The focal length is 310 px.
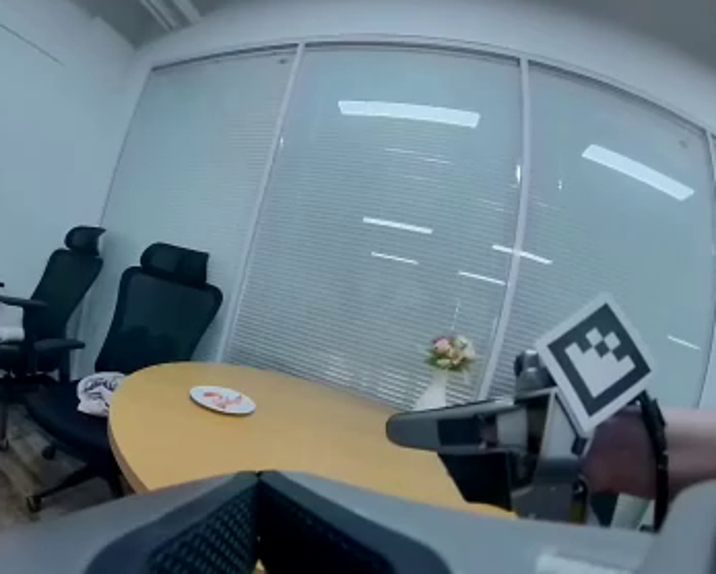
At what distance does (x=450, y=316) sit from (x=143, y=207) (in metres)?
1.634

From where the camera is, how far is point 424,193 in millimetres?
1299

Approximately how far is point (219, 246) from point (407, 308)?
2.885 ft

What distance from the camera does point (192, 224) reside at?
138.2 cm

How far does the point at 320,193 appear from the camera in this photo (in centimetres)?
134.3

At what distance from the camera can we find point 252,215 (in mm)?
1348

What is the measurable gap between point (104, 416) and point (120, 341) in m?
0.415

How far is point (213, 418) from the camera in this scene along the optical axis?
0.536 meters

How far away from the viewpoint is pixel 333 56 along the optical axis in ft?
4.651

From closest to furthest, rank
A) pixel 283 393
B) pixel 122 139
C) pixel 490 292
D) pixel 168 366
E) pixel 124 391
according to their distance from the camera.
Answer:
pixel 124 391 → pixel 168 366 → pixel 283 393 → pixel 490 292 → pixel 122 139

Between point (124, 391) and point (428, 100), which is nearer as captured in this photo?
point (124, 391)

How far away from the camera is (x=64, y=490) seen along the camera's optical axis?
0.710 meters

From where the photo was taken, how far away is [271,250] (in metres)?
1.336

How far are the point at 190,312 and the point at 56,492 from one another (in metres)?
0.929

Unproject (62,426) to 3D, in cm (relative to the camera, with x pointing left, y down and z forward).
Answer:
(90.5, 45.7, 63.0)

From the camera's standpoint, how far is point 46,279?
1169 mm

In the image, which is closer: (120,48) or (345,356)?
(345,356)

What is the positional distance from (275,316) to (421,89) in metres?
1.214

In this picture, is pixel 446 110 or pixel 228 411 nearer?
pixel 228 411

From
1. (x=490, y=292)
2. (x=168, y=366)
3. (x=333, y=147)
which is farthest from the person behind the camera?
(x=333, y=147)

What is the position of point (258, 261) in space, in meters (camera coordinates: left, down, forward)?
(0.431, -0.120, 1.335)

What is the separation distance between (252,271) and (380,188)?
65.4 cm

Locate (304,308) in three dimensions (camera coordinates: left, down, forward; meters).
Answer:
(0.219, 0.090, 1.293)
